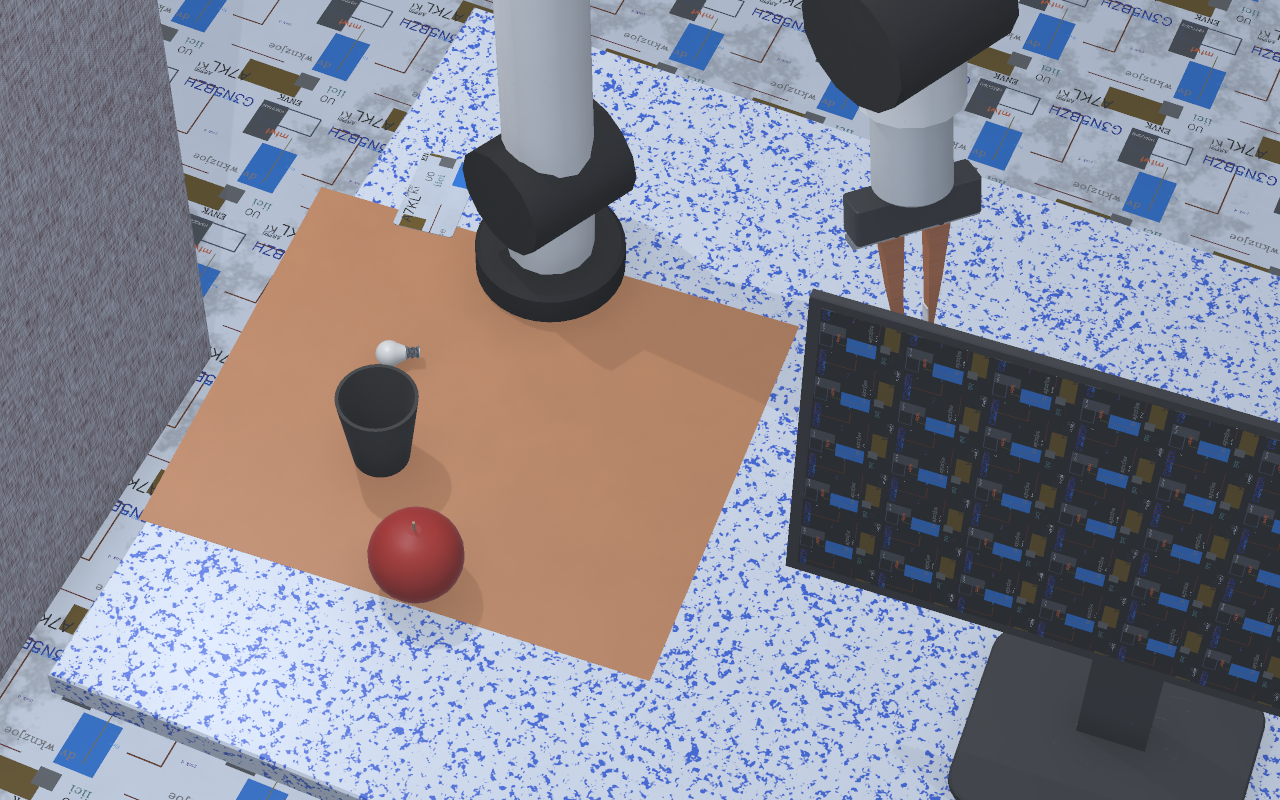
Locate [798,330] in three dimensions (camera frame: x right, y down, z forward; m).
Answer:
(0.135, -0.059, 2.774)

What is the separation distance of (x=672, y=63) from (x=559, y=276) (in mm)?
1223

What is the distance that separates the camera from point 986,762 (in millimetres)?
2515

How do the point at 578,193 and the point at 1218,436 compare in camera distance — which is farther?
the point at 578,193

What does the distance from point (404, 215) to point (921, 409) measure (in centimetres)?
72.2

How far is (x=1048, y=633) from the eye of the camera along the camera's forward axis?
2.425 m

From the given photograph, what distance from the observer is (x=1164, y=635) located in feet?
7.791

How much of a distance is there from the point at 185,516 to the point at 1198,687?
82.6 cm

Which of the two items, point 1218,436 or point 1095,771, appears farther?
point 1095,771

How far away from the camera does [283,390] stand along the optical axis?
2729 mm

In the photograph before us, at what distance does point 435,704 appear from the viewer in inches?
100.44

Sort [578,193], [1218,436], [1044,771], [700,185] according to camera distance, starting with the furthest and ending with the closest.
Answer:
[700,185]
[578,193]
[1044,771]
[1218,436]

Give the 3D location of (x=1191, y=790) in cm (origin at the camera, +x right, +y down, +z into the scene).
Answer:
(42.3, 29.9, 250.3)

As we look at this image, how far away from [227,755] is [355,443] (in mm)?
276

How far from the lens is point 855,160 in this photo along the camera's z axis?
288.8 cm

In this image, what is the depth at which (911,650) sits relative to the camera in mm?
2586

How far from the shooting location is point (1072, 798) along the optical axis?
8.194 ft
